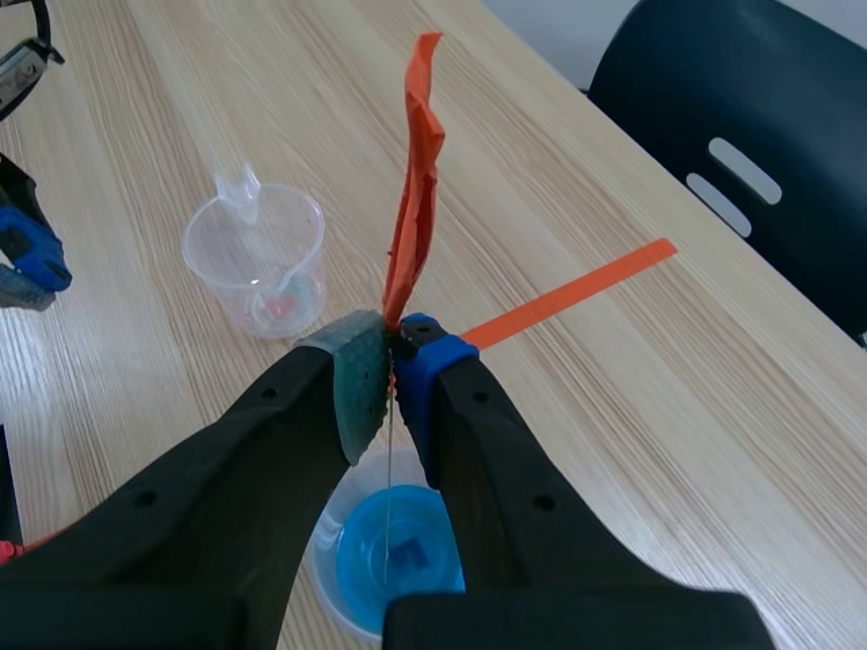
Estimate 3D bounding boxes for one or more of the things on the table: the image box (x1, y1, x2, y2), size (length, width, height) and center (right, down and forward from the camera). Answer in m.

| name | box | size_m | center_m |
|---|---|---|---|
| clear plastic cup | [183, 165, 325, 339] | [0.096, 0.091, 0.086] | [-0.121, -0.039, 0.394] |

